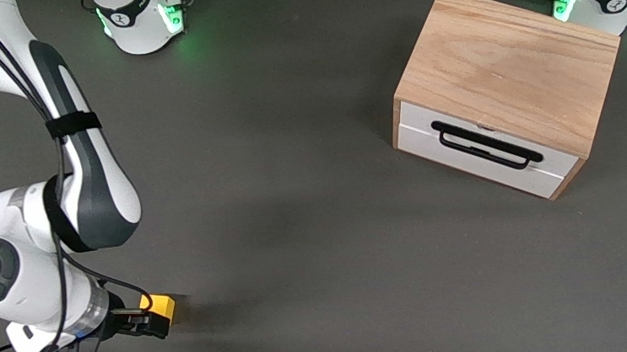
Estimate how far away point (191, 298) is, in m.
1.065
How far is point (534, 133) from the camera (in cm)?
92.2
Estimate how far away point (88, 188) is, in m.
0.643
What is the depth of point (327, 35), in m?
1.254
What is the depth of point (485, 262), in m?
1.066
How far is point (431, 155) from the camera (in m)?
1.100
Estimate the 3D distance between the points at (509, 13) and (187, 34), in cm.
72.6
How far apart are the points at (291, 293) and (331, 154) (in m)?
0.303
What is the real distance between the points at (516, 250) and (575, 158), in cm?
22.8
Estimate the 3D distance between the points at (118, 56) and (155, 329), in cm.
73.6
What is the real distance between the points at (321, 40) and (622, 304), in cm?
83.3
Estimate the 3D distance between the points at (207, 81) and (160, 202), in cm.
29.8
